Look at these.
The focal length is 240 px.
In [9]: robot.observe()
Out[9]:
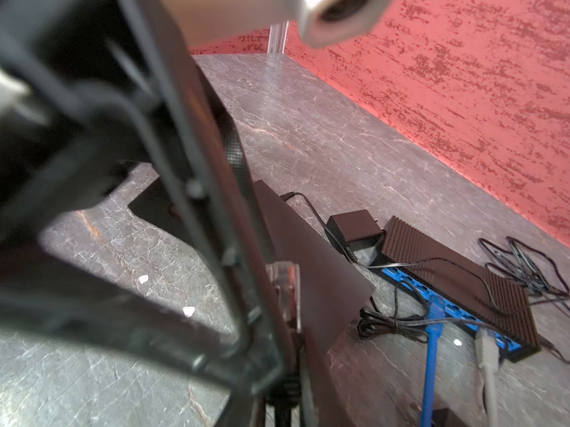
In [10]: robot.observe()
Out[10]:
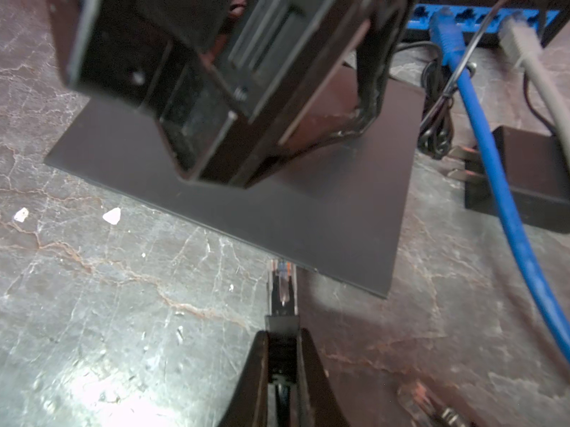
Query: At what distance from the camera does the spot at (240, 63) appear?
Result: 4.9 cm
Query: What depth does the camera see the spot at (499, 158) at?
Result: 11.3 cm
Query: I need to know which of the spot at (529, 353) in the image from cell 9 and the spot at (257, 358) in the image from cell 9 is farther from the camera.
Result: the spot at (529, 353) in the image from cell 9
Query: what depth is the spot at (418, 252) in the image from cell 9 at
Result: 25.3 cm
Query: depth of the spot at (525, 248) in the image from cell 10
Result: 9.9 cm
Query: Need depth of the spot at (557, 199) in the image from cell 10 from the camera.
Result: 10.7 cm
